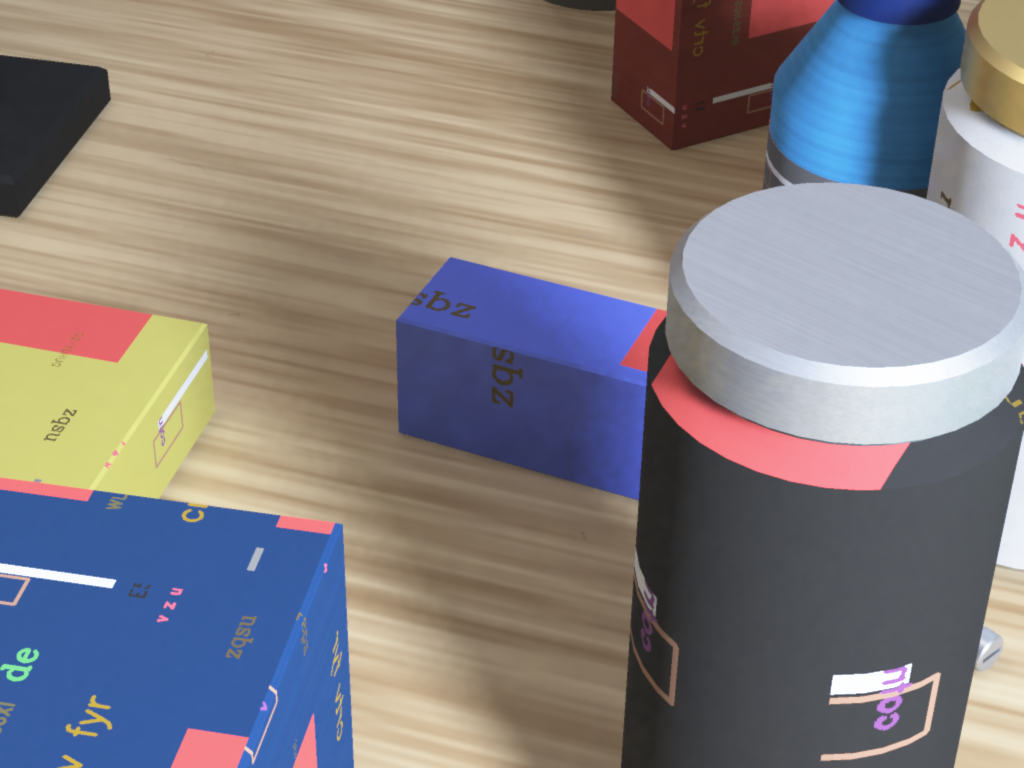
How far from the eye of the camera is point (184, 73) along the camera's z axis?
2.260 ft

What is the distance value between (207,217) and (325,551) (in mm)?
375

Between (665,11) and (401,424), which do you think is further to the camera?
(665,11)

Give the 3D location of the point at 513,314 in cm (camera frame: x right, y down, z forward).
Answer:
(0.0, -1.7, 51.1)

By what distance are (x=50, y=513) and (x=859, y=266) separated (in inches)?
5.46

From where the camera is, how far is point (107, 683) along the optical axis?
235mm

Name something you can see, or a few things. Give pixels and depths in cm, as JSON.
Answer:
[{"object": "box", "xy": [527, 374], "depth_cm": 50.1}]

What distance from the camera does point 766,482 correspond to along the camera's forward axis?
1.041 feet

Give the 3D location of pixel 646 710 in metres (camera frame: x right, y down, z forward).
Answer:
(0.024, 0.059, 0.369)

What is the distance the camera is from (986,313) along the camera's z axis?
317mm

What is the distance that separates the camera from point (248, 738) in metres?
0.228

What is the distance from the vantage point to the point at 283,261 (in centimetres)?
59.6

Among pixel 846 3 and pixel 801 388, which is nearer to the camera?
pixel 801 388

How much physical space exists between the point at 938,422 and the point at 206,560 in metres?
0.121

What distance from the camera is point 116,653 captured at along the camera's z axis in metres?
0.239

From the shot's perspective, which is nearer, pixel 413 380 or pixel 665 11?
pixel 413 380

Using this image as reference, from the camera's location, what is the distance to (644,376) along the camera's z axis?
19.30 inches

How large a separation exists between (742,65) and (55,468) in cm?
27.7
